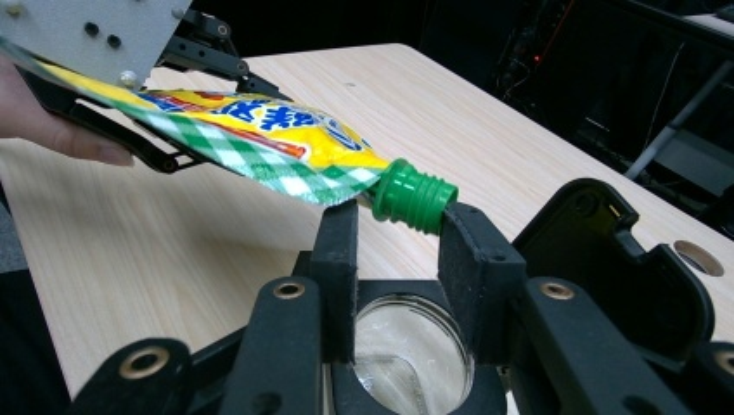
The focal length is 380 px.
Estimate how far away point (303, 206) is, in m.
0.33
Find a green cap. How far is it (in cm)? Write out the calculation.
Pixel: (412, 194)
Endpoints: (378, 182), (441, 215)
Size in the image = sqrt((441 - 378)^2 + (215 - 182)^2) = 71 px
Physical size ≈ 1.9 cm
Depth = focal length * physical size / size in the image = 380 * 1.9 / 71 = 10.2 cm
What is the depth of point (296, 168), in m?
0.12
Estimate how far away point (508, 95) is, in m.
1.84
